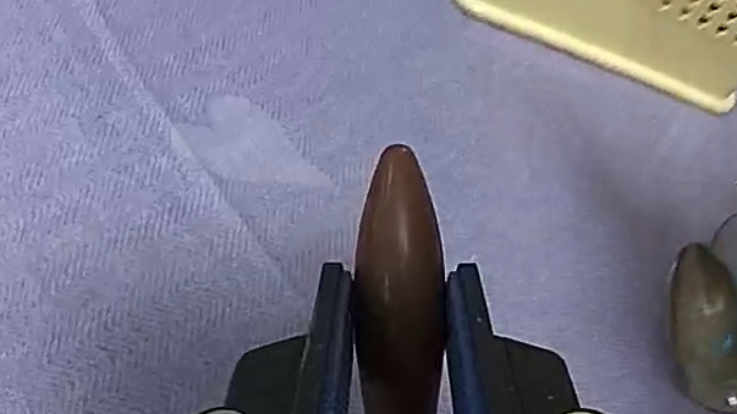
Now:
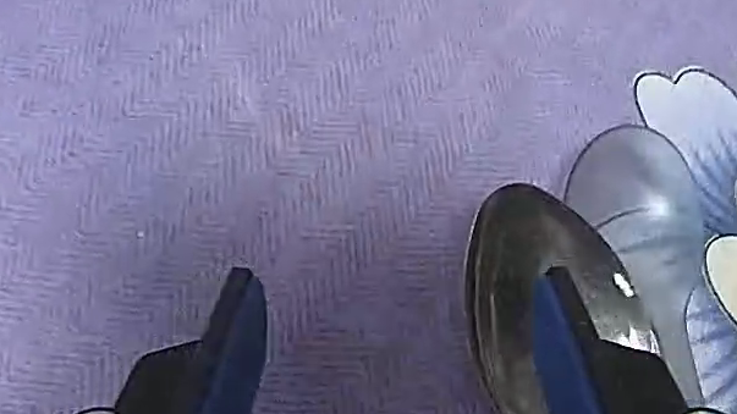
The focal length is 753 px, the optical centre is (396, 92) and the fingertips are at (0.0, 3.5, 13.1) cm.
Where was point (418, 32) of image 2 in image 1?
[614, 141]
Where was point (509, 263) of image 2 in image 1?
[683, 298]
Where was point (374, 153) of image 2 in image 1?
[603, 223]
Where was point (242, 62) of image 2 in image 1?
[516, 151]
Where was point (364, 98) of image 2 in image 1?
[591, 185]
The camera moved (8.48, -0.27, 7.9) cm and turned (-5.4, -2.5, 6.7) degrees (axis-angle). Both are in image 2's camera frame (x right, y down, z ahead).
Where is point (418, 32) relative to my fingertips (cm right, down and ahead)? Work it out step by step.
In image 1: (614, 141)
Lens distortion: small
With the camera's turn undone = (614, 141) rotated by (5.4, 2.5, -6.7) degrees = (650, 42)
Disparity in x = 650 - 418 = 232 px
Pixels from centre = 650 - 396 = 254 px
Depth = (focal length · move right - pixels from centre · move ahead) / disparity = (753 · 8.48 - 254 · 7.9) / 232 = (6385.44 - 2006.6) / 232 = 4378.84 / 232 = 18.9 cm
Right of the camera = (x - centre x) · depth / focal length = (418 - 396) · 18.9 / 753 = 0.6 cm
Down from the camera = (y - centre y) · depth / focal length = (32 - 92) · 18.9 / 753 = -1.5 cm
Offset = (right, down, depth) - fingertips = (0.6, -1.5, 18.9) - (0.0, 3.5, 13.1) = (0.6, -5.0, 5.8) cm
Would closing now pinch that exact spot? no
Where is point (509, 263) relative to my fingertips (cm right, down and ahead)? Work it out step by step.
In image 1: (683, 298)
Lens distortion: too large to triangulate
Estimated depth ≈ 13.4 cm
Right of the camera = (x - centre x) · depth / focal length = (509 - 396) · 13.4 / 753 = 2.0 cm
Down from the camera = (y - centre y) · depth / focal length = (263 - 92) · 13.4 / 753 = 3.0 cm
Offset = (right, down, depth) - fingertips = (2.0, 3.0, 13.4) - (0.0, 3.5, 13.1) = (2.0, -0.5, 0.3) cm
Would closing now pinch that exact spot? maybe
